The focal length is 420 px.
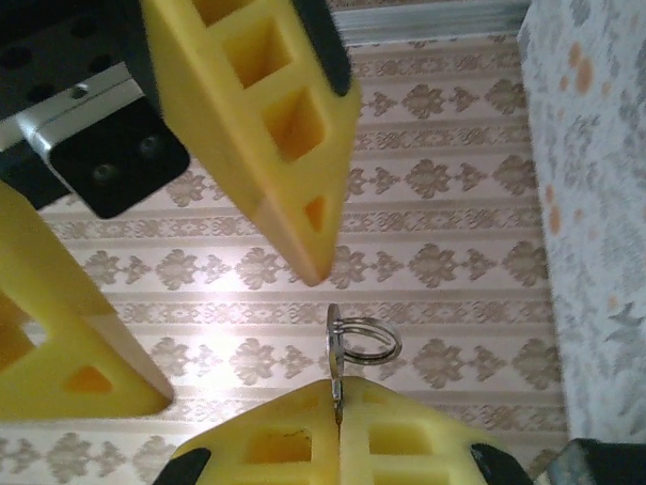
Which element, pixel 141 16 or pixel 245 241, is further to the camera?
pixel 245 241

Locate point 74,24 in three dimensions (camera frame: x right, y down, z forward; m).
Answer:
(-0.054, -0.047, 0.091)

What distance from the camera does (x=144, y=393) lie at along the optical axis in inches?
2.52

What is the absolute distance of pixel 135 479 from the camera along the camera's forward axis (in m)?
0.599

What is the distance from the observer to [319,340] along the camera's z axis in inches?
24.32

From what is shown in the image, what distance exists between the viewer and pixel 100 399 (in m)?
0.061

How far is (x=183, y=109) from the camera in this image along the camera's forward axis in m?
0.087

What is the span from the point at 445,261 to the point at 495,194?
0.132m

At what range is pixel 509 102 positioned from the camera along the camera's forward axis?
67.6cm

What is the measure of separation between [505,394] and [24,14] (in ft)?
2.021

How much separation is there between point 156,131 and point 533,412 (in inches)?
23.04

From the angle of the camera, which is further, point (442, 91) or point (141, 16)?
point (442, 91)

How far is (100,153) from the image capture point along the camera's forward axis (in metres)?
0.137

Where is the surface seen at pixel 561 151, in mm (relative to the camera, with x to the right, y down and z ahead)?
(308, -118, 527)

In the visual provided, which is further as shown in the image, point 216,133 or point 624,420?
point 624,420

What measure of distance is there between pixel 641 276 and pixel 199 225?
597 mm

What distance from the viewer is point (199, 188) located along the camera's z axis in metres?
0.715
